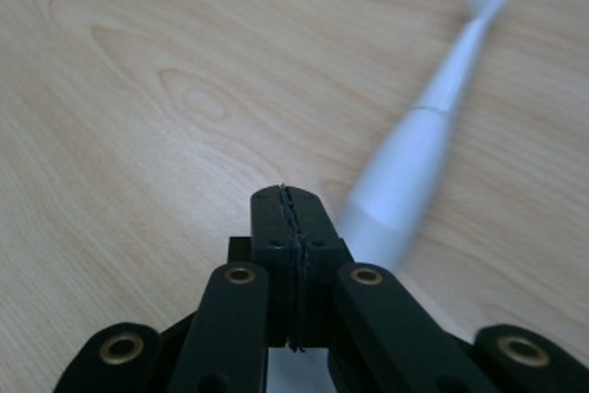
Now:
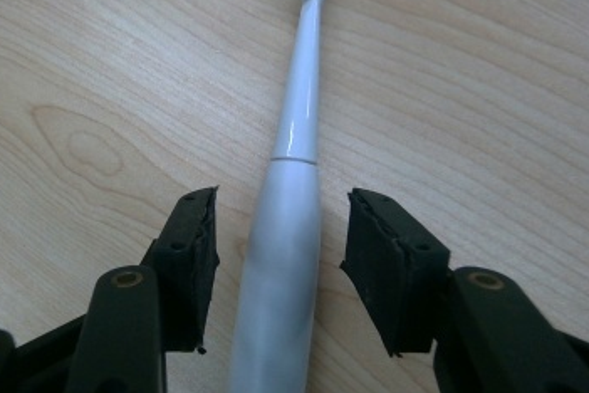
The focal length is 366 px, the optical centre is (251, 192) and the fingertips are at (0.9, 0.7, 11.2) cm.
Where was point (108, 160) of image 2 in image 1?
[215, 110]
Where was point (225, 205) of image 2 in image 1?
[314, 153]
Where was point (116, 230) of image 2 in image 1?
[211, 163]
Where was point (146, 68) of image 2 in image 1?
[261, 50]
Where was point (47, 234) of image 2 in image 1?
[149, 160]
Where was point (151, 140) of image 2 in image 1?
[255, 98]
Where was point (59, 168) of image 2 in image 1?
[172, 113]
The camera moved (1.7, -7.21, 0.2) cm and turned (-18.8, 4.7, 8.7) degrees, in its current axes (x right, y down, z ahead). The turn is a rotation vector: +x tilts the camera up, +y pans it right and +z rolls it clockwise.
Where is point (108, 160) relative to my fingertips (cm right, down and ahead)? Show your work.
In image 1: (215, 110)
Lens distortion: small
Without the rotation = (215, 110) rotated by (18.8, -4.7, -8.7) degrees = (153, -23)
Shift in y = -23 - 160 = -183 px
Pixels from centre = -23 - 192 = -215 px
Depth = (focal length × move down - pixels from centre × move ahead) / shift = (366 × (-7.21) - (-215) × 0.2) / (-183) = (-2638.86 - (-43)) / (-183) = -2595.86 / (-183) = 14.2 cm
Right of the camera = (x - centre x) × depth / focal length = (108 - 251) × 14.2 / 366 = -5.5 cm
Down from the camera = (y - centre y) × depth / focal length = (160 - 192) × 14.2 / 366 = -1.2 cm
From the fingertips = (right, down, depth) - fingertips = (-5.5, -1.2, 14.2) - (0.9, 0.7, 11.2) = (-6.4, -1.9, 3.0) cm
Would the fingertips close on that exact spot? no
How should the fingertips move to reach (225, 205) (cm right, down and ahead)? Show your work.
In image 1: (314, 153)
Lens distortion: small
Without the rotation = (314, 153) rotated by (18.8, -4.7, -8.7) degrees = (271, 16)
Shift in y = 16 - 205 = -189 px
Pixels from centre = 16 - 192 = -176 px
Depth = (focal length × move down - pixels from centre × move ahead) / shift = (366 × (-7.21) - (-176) × 0.2) / (-189) = (-2638.86 - (-35.2)) / (-189) = -2603.66 / (-189) = 13.8 cm
Right of the camera = (x - centre x) × depth / focal length = (225 - 251) × 13.8 / 366 = -1.0 cm
Down from the camera = (y - centre y) × depth / focal length = (205 - 192) × 13.8 / 366 = 0.5 cm
From the fingertips = (right, down, depth) - fingertips = (-1.0, 0.5, 13.8) - (0.9, 0.7, 11.2) = (-1.9, -0.2, 2.6) cm
Would the fingertips close on that exact spot? no
